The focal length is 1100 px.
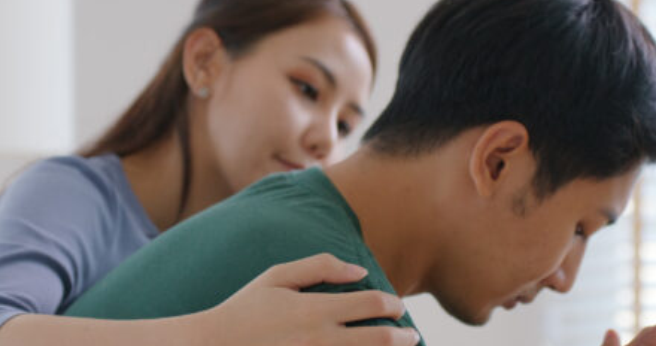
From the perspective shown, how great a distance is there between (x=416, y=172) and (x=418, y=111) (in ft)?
0.21

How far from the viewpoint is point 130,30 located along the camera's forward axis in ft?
9.53

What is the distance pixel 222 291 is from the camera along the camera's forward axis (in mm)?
917

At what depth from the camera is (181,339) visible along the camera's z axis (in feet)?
2.84

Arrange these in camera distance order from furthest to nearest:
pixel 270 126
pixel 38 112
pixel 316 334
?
pixel 38 112, pixel 270 126, pixel 316 334

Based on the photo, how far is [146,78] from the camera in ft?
9.55

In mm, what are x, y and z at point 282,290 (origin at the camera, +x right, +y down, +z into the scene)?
(-35, 90, 841)

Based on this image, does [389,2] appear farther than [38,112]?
Yes

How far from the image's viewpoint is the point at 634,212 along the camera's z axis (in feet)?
8.73

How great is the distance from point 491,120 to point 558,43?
0.30 feet

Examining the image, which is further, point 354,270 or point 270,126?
point 270,126

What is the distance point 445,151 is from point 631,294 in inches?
74.4

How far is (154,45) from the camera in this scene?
2906 millimetres

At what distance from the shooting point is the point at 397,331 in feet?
2.79

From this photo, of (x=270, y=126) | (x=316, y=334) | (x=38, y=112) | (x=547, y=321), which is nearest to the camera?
(x=316, y=334)

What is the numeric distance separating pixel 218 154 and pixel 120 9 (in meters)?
1.34

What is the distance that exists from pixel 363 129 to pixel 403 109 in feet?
5.82

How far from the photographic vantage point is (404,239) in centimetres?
105

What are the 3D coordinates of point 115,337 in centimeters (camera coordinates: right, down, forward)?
(-18, 14, 91)

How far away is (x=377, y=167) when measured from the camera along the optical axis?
1.04 meters

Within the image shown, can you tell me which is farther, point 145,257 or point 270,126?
point 270,126

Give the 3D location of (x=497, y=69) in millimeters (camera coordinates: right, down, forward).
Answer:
(157, -96, 1024)

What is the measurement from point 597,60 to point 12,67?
1.60 metres
